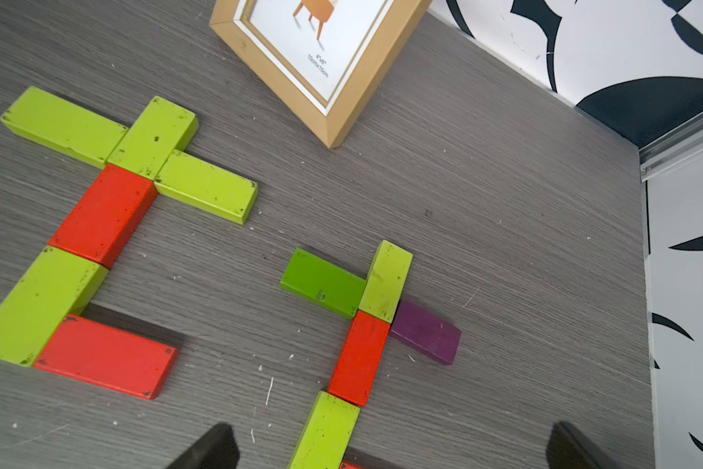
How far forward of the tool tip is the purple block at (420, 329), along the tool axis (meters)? 0.146 meters from the fingertips.
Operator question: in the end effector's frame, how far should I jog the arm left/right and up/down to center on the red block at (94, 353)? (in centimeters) Move 17.6 centimeters left and 4.4 centimeters down.
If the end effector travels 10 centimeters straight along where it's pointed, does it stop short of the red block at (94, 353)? Nope
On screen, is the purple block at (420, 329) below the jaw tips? Nope.
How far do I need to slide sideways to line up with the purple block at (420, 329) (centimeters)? I'd say 1.6 centimeters right.
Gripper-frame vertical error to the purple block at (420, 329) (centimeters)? Move 8.0 centimeters down.
